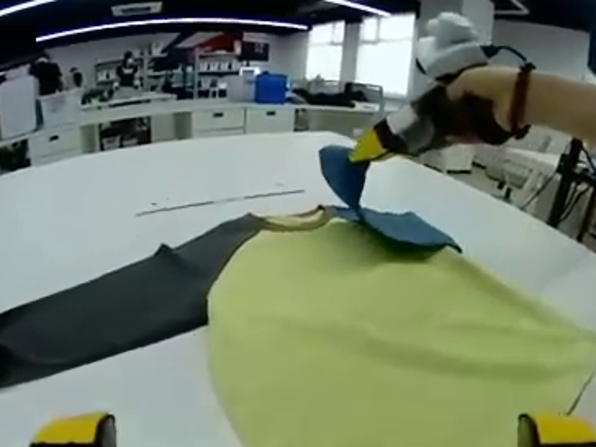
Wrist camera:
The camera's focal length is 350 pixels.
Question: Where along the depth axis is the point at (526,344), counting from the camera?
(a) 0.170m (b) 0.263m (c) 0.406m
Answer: (b) 0.263m

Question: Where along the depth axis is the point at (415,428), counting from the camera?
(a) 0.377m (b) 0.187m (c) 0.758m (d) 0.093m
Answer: (b) 0.187m

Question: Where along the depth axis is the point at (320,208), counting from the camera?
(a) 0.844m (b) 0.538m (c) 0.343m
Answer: (b) 0.538m

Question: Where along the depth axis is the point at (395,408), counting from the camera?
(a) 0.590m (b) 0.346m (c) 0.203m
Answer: (c) 0.203m

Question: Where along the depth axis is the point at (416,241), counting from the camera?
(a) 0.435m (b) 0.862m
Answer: (a) 0.435m

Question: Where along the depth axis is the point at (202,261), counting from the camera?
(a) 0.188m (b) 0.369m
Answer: (b) 0.369m

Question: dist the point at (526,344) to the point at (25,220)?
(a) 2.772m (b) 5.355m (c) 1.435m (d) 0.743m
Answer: (d) 0.743m

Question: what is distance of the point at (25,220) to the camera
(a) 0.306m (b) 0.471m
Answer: (b) 0.471m

